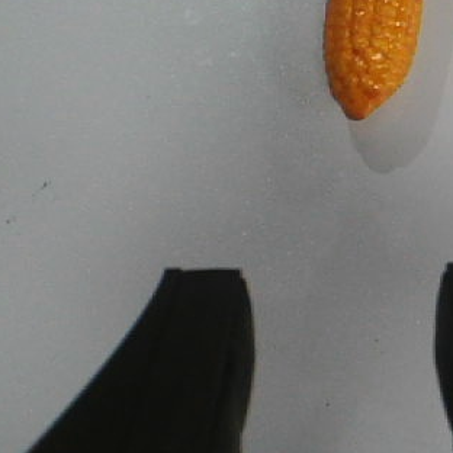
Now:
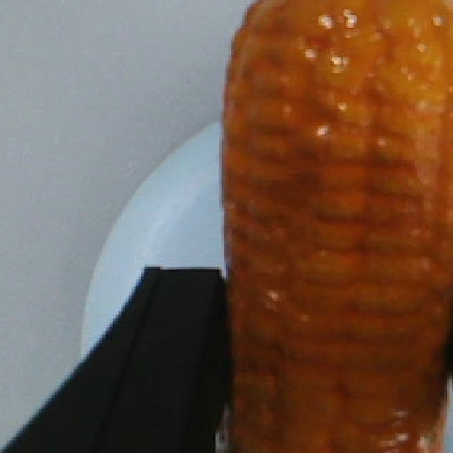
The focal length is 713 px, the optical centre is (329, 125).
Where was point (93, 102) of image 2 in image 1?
out of view
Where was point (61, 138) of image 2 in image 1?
out of view
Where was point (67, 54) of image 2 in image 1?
out of view
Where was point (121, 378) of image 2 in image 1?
on the gripper
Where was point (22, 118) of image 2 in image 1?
out of view
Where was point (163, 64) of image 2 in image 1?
out of view
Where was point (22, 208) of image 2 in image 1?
out of view
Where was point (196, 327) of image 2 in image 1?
on the gripper
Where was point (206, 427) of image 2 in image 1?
on the gripper
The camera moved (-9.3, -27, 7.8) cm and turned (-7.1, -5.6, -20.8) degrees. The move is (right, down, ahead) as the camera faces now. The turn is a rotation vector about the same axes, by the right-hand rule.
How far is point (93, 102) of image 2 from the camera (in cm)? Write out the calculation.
Match in image 1: out of view, so can't triangulate
Depth by eye ≈ 30.4 cm
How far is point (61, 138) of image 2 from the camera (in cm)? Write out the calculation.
Match in image 1: out of view, so can't triangulate
Depth by eye ≈ 30.2 cm
